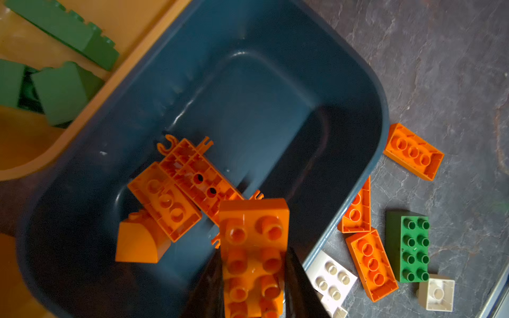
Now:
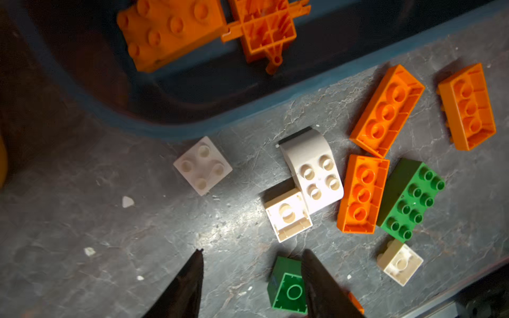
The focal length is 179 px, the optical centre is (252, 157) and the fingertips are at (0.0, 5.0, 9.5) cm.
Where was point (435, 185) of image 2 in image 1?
[421, 225]
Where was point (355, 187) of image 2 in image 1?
[363, 259]
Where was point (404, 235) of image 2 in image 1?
[422, 278]
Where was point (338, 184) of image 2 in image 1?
[347, 277]
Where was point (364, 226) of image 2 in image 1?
[388, 284]
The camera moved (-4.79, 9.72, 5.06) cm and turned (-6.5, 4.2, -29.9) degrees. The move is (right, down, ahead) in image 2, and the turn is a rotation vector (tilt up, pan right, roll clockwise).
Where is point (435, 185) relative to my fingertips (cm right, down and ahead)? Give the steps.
Match in image 1: (421, 225)
Lens distortion: small
With the camera's turn undone = (421, 225) rotated by (6.5, -4.2, 29.9) degrees = (346, 264)
Shift in x = 346 - 435 = -89 px
Pixels from centre = 346 - 252 = 94 px
Depth = (focal length · move right - pixels from centre · move ahead) / shift = (179 · (-4.79) - 94 · 5.06) / (-89) = (-857.41 - 475.64) / (-89) = -1333.05 / (-89) = 15.0 cm
Right of the camera ≈ 15.5 cm
Down from the camera ≈ 2.2 cm
From the fingertips = (right, down, depth) - fingertips = (15.5, 2.2, 15.0) - (0.0, 5.0, 9.5) = (15.5, -2.8, 5.5) cm
Between the fingers? no
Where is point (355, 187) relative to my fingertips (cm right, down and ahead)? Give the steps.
Match in image 1: (363, 259)
Lens distortion: small
With the camera's turn undone = (363, 259) rotated by (6.5, -4.2, 29.9) degrees = (286, 266)
Shift in y = 266 - 187 = 79 px
Pixels from centre = 266 - 157 = 109 px
Depth = (focal length · move down - pixels from centre · move ahead) / shift = (179 · 9.72 - 109 · 5.06) / 79 = (1739.88 - 551.54) / 79 = 1188.34 / 79 = 15.0 cm
Right of the camera ≈ 8.6 cm
Down from the camera ≈ 2.3 cm
From the fingertips = (right, down, depth) - fingertips = (8.6, 2.3, 15.0) - (0.0, 5.0, 9.5) = (8.6, -2.7, 5.5) cm
Between the fingers? no
